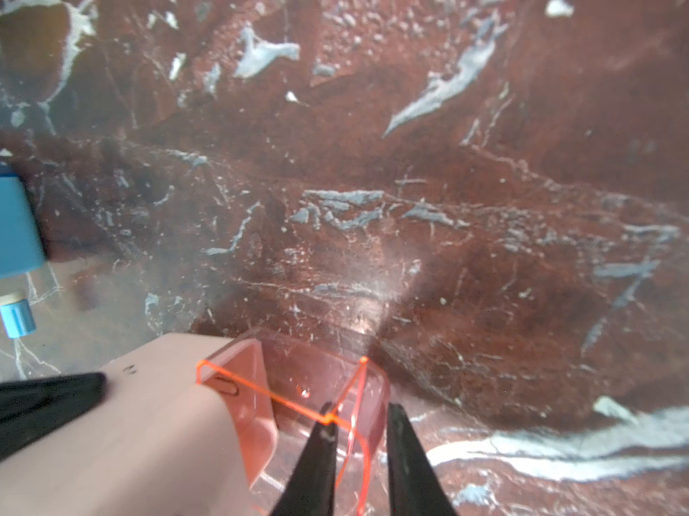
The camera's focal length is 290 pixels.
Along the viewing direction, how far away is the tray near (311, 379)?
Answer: The tray near (311, 379) sits about 11.8 centimetres away.
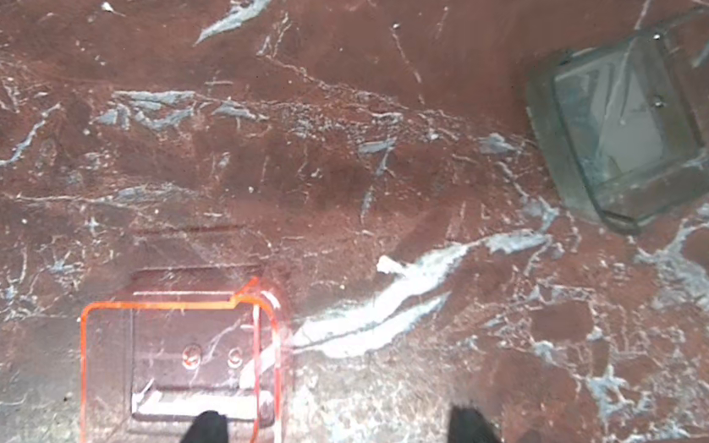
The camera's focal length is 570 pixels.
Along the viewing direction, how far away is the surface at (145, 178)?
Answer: The surface at (145, 178) sits about 20.2 centimetres away.
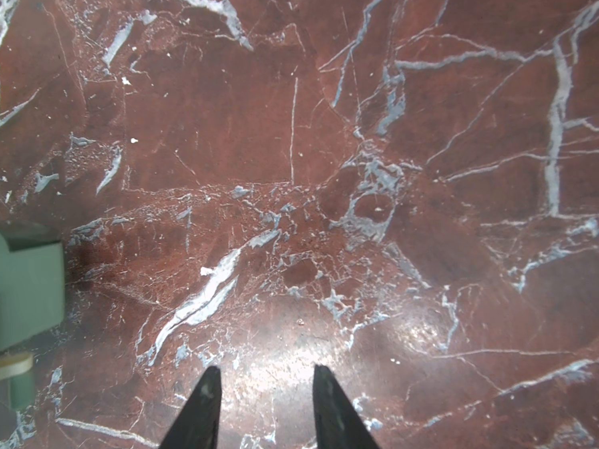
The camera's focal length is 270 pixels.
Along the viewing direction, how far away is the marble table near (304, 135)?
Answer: The marble table near (304, 135) sits about 16.8 centimetres away.
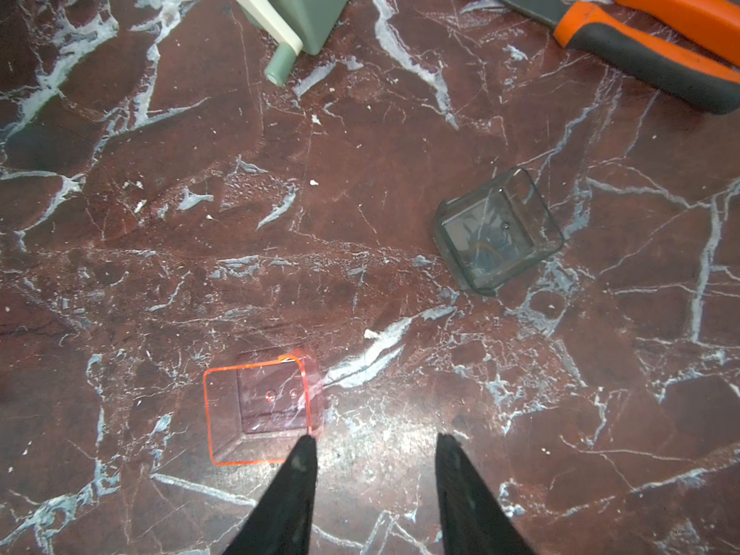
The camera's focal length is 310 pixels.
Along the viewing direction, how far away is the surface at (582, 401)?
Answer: The surface at (582, 401) sits about 19.0 centimetres away.
